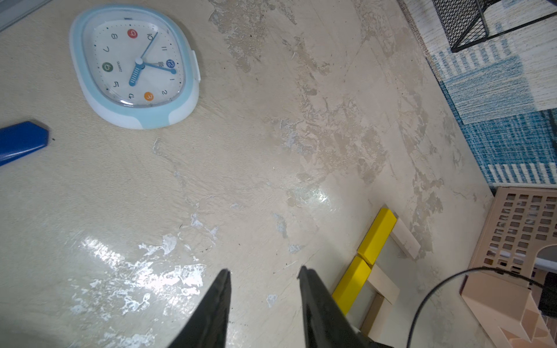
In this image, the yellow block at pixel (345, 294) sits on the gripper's right.
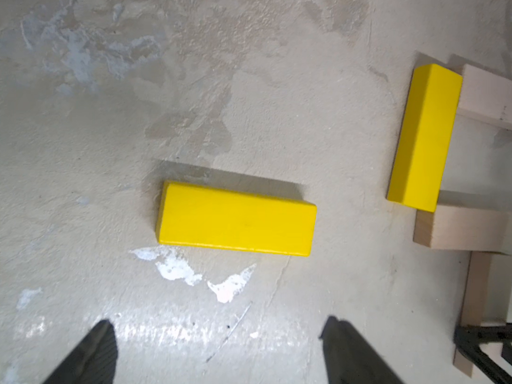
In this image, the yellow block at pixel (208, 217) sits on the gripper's left.
